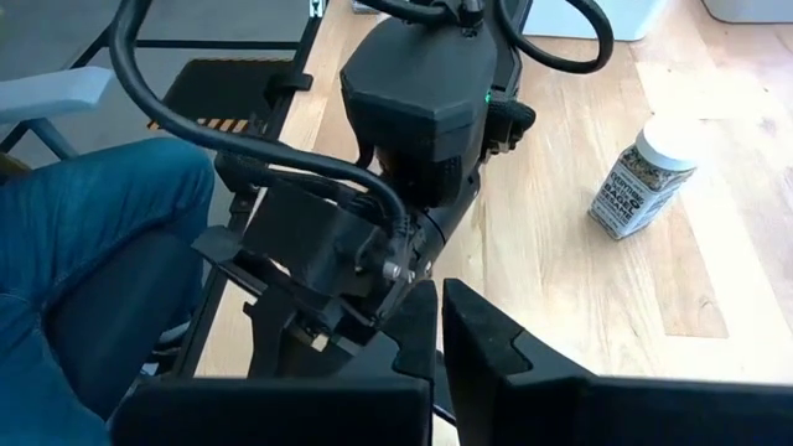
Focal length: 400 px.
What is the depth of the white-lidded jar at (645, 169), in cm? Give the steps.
Physical span ≈ 5.1 cm
Endpoints: (623, 151), (673, 193)
Span in the image = √((673 − 623)² + (193 − 151)²) = 65 px
Depth = focal length × physical span / span in the image = 400 × 5.1 / 65 = 31.4 cm
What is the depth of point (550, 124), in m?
0.445
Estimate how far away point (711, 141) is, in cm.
41.7
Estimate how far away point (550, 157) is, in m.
0.418
